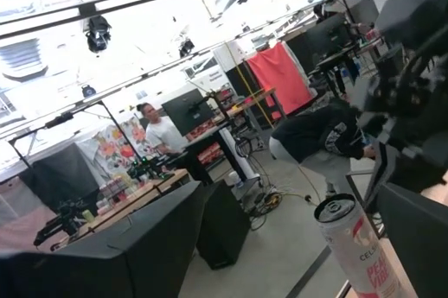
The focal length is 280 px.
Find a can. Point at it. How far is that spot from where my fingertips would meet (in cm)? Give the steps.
Where the fingertips would meet: pixel (292, 194), depth ≈ 11.0 cm
Can: pixel (339, 214), depth ≈ 32.7 cm
Forward = object depth - fingertip depth = 32.7 - 11.0 = 21.7 cm
Right of the fingertips ≈ 7.5 cm
Down from the fingertips ≈ 6.2 cm
Distance = √(forward² + right² + down²) = √(21.7² + 7.5² + 6.2²) = 23.8 cm
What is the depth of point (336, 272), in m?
1.716
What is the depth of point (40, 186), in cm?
336.6
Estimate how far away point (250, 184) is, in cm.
367.7
